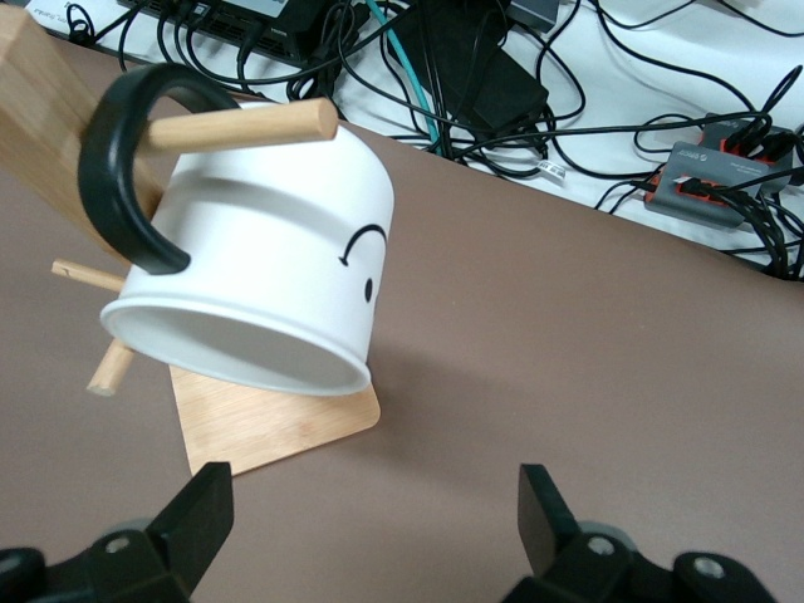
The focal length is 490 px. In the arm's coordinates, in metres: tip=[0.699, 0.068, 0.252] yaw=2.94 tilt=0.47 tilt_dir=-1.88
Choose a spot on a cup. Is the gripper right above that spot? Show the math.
Cup: at (270, 270)
Going straight down, the gripper lands at: (380, 495)
Offset right in the image ~ -0.031 m
Offset up in the image ~ 0.063 m
Image right, in the arm's axes = (cos(yaw), sin(yaw)) = (cos(2.94), sin(2.94)) = (-0.980, 0.200)
Image up, in the arm's axes = (-sin(yaw), cos(yaw)) = (-0.200, -0.980)
Move = offset right * image right + offset up * image up = -0.031 * (-0.980, 0.200) + 0.063 * (-0.200, -0.980) = (0.018, -0.068) m
New position = tip + move = (0.699, 0.068) + (0.018, -0.068) = (0.717, 0.000) m
Distance to move = sqrt(0.018**2 + (-0.068)**2) = 0.070 m
Lined up (within 0.02 m)? 0.070 >= 0.02, so no
